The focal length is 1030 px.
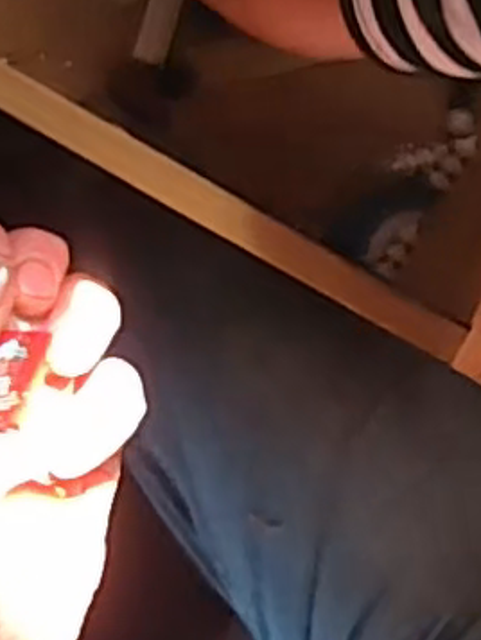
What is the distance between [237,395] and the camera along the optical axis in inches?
17.24

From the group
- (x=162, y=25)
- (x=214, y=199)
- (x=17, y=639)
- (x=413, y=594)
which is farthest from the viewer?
(x=413, y=594)

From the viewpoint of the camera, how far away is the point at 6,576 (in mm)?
268

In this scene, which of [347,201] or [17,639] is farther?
[347,201]

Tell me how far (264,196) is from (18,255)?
0.423ft

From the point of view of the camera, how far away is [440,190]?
0.39 m

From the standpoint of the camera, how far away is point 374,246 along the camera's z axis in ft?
1.27

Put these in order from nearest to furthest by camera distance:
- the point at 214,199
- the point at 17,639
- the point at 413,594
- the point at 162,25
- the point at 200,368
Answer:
the point at 17,639, the point at 214,199, the point at 162,25, the point at 413,594, the point at 200,368

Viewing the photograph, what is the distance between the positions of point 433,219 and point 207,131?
91 mm

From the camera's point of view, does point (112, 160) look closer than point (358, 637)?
Yes

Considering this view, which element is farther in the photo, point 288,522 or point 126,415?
point 288,522

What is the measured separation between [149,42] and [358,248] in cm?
10.8

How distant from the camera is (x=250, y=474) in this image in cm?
43.8

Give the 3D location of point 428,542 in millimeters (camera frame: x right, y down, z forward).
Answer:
(72, 84, 403)

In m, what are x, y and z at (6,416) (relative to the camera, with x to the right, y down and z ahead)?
(-0.058, 0.024, 0.263)

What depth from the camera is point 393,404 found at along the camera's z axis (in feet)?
1.35

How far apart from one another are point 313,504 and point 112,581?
0.31 m

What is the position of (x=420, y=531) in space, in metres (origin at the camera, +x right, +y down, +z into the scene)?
(0.069, 0.080, 0.404)

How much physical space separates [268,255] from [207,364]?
147 millimetres

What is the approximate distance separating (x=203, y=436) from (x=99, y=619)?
0.944ft

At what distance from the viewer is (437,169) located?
1.260 ft

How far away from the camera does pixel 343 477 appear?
0.41m

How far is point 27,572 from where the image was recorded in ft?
0.90
